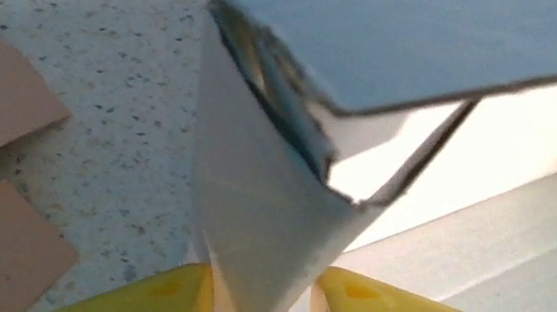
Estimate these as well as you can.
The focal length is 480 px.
**Question:** Robot: what's my move to the paper box at [374, 104] in my own frame, on all axes? In centimeters, please.
**Answer:** 1.1 cm right, 5.2 cm up and 2.3 cm back to reach the paper box at [374, 104].

